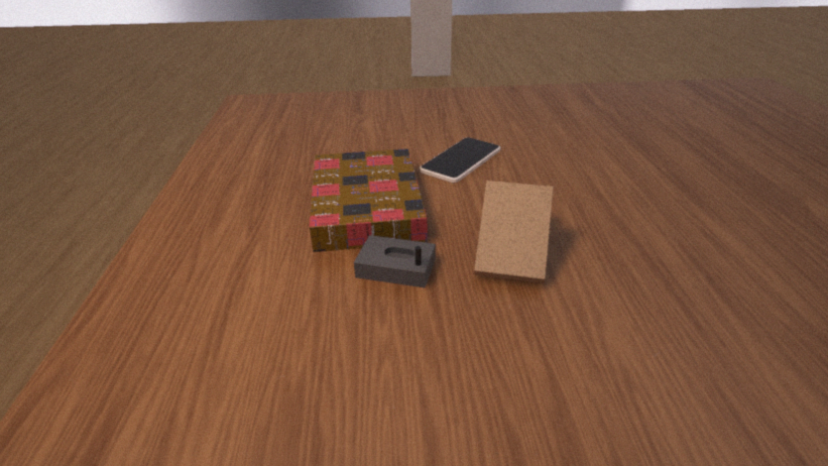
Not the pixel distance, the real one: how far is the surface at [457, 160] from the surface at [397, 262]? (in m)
0.288 metres.
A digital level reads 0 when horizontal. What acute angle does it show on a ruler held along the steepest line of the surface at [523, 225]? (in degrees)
36°.
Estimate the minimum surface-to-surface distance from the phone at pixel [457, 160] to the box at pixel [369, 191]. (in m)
0.016 metres.
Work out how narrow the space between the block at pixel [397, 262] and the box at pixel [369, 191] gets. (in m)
0.005 metres.
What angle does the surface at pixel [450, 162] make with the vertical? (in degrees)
90°.
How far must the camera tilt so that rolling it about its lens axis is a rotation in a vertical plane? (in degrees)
34°.
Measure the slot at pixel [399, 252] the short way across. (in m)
0.019 metres.
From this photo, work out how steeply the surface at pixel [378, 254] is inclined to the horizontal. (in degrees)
0°.
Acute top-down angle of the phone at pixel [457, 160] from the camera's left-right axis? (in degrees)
54°.
